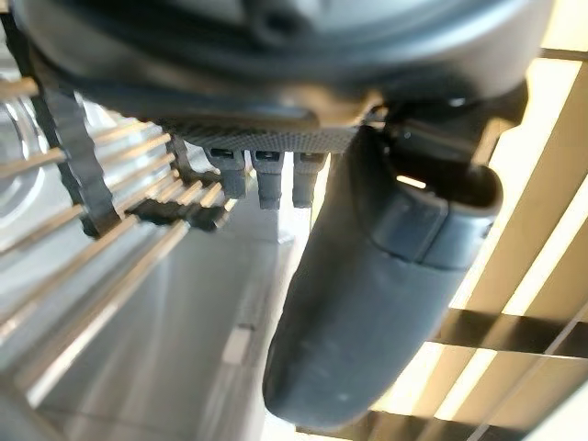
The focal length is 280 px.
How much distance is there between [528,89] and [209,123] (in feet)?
0.206

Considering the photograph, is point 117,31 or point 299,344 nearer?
point 117,31

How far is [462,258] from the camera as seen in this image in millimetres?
50

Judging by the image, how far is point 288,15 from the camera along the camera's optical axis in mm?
39

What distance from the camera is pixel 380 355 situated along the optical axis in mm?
62

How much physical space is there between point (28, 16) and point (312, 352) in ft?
0.260

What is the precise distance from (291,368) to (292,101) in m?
0.058

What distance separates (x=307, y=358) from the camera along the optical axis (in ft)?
0.208

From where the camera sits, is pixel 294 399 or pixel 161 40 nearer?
pixel 161 40

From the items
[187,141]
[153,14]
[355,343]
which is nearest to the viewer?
[153,14]

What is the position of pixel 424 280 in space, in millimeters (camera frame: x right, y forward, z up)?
(22, 53, -9)

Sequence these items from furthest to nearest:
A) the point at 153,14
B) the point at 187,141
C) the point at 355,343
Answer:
the point at 187,141, the point at 355,343, the point at 153,14

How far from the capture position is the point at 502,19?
0.132ft

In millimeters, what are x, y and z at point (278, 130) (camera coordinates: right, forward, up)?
(-7, 70, 25)

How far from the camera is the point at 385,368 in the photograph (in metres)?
0.063

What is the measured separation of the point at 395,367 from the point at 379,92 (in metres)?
0.058

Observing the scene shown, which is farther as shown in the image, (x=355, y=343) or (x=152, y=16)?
(x=355, y=343)

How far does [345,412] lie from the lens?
6.8 centimetres

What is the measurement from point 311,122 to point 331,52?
1.5 cm

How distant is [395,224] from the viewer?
4.8 centimetres

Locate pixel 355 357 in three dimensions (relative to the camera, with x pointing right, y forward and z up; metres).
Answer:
(0.011, 0.062, -0.028)

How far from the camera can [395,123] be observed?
53mm

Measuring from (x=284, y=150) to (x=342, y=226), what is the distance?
0.054 meters
